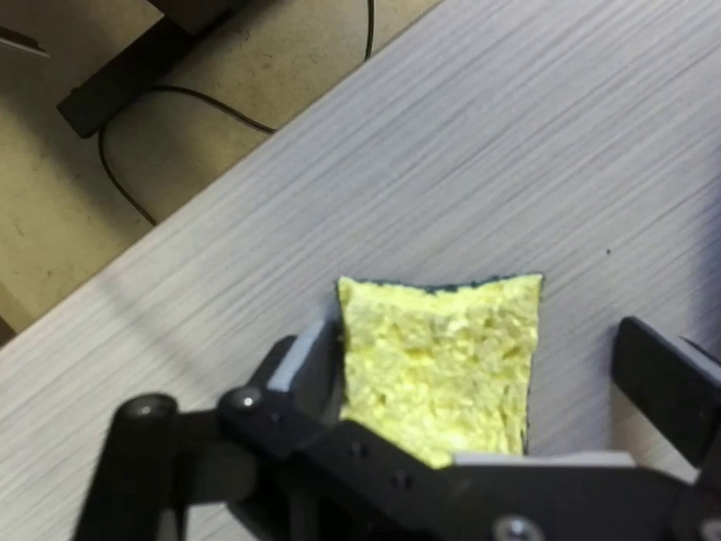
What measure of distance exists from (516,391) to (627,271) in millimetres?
45

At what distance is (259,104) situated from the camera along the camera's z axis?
3.567 ft

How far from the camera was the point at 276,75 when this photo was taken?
1078mm

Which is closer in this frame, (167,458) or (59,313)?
(167,458)

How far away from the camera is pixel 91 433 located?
15.9cm

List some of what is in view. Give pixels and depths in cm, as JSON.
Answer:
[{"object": "sponge", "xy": [439, 361], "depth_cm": 14.3}]

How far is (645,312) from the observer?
15.3 centimetres

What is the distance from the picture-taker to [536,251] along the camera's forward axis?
14.9 cm

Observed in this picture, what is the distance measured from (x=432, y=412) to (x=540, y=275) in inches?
1.83

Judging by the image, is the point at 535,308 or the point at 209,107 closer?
the point at 535,308

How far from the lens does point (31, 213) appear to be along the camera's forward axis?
110.5 centimetres

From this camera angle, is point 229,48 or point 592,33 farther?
point 229,48

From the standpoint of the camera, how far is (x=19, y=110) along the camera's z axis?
1.060 metres

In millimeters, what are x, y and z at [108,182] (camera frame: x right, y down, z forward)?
(-501, -176, 1100)

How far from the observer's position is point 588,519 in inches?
3.07

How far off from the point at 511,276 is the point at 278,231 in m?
0.064

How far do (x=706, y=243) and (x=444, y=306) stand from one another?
7.5 cm

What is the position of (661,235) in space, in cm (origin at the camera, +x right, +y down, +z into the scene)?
(8.2, -0.9, 14.9)
